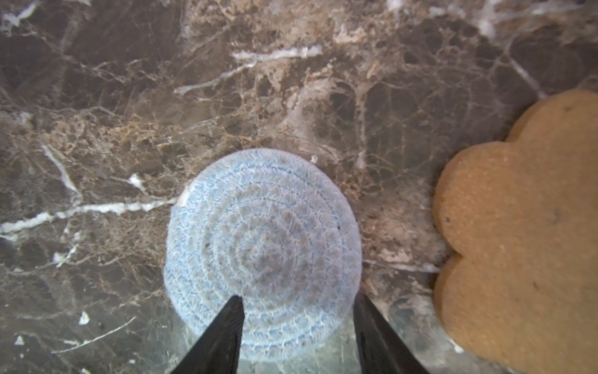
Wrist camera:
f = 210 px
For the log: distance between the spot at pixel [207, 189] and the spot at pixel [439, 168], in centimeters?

11.9 cm

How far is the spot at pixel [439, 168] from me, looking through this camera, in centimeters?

10.4 cm

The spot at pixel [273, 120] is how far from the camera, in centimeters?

11.1 cm

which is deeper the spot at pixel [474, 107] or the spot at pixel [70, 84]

The spot at pixel [70, 84]

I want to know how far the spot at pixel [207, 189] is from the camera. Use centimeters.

11.1 cm

